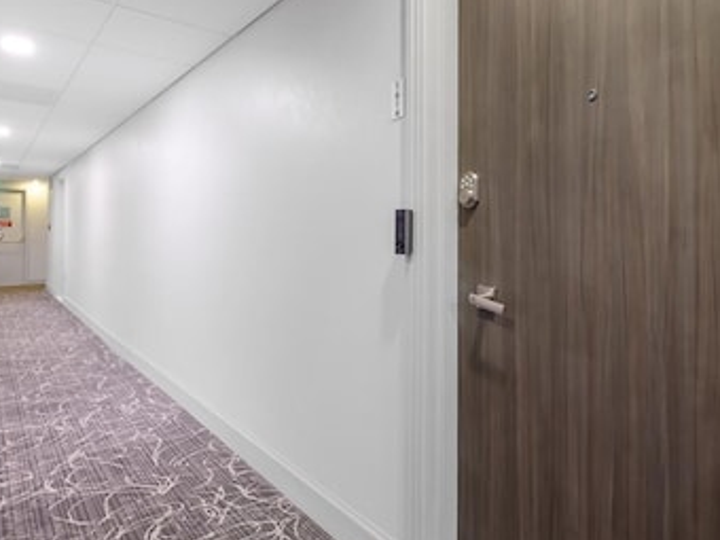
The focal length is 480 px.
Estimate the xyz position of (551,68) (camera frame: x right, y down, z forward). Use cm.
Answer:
(55, -57, 126)

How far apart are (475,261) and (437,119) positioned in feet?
1.57

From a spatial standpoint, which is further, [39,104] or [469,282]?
[39,104]

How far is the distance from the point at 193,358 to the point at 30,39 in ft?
7.22

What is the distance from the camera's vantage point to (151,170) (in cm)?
427

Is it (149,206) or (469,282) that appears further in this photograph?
(149,206)

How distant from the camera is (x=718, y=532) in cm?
101

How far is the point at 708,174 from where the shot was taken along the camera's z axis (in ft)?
3.20

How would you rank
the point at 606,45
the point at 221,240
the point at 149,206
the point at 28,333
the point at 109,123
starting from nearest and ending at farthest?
the point at 606,45, the point at 221,240, the point at 149,206, the point at 109,123, the point at 28,333

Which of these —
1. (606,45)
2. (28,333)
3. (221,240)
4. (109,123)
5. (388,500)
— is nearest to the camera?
(606,45)

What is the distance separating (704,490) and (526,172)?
2.90ft

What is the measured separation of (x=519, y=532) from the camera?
1444mm

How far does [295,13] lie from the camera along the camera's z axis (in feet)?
7.40

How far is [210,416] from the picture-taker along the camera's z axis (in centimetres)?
316

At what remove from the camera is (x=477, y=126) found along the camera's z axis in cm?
149

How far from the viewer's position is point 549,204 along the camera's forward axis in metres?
1.29

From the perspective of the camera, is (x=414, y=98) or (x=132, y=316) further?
(x=132, y=316)

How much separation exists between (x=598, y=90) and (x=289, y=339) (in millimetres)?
1734

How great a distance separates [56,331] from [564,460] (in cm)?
658

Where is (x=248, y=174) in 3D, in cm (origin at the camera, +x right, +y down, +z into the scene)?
(-58, -54, 267)

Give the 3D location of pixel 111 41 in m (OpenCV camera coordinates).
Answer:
(-1.47, -1.40, 2.99)

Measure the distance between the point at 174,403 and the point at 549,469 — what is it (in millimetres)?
3007

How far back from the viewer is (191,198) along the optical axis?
3.43 metres
